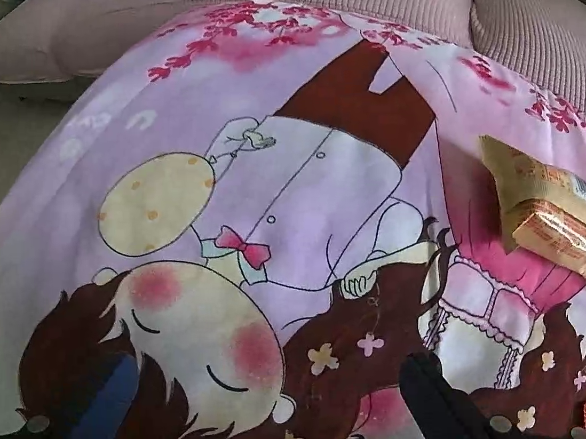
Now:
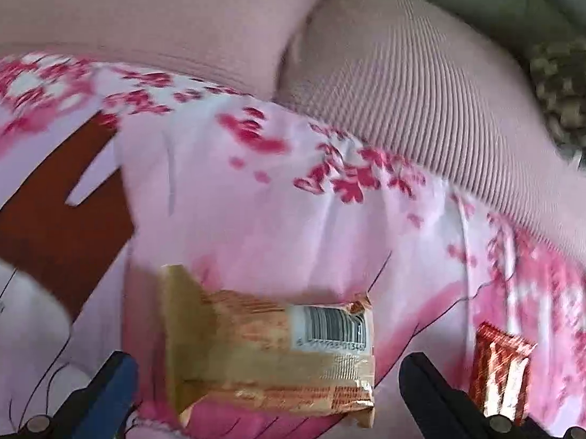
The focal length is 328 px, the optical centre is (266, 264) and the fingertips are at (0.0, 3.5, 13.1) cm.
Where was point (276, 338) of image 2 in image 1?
[565, 181]
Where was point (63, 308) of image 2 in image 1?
[391, 158]
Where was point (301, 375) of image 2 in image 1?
[580, 213]
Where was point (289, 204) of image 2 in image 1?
[527, 123]
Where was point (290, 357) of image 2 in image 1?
[574, 197]
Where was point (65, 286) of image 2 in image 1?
[387, 144]
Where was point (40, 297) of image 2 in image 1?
[365, 149]
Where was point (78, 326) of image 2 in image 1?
[405, 174]
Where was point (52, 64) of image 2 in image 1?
[289, 6]
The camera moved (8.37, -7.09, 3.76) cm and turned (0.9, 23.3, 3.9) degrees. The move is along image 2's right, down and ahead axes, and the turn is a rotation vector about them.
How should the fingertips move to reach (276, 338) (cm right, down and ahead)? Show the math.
Match in image 1: (565, 181)
Lens distortion: too large to triangulate
Depth by eye ≈ 11.3 cm
Right of the camera = (x − centre x) × depth / focal length = (276 − 266) × 11.3 / 328 = 0.3 cm
Down from the camera = (y − centre y) × depth / focal length = (338 − 264) × 11.3 / 328 = 2.5 cm
Offset = (right, down, depth) − fingertips = (0.3, 2.5, 11.3) − (0.0, 3.5, 13.1) = (0.3, -1.0, -1.8) cm
Between the fingers? maybe
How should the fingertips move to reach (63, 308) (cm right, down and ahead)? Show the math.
Match in image 1: (391, 158)
Lens distortion: too large to triangulate
Depth by eye ≈ 12.5 cm
Right of the camera ≈ -9.0 cm
Down from the camera ≈ 2.0 cm
Offset = (right, down, depth) − fingertips = (-9.0, 2.0, 12.5) − (0.0, 3.5, 13.1) = (-9.0, -1.5, -0.6) cm
Between the fingers? no
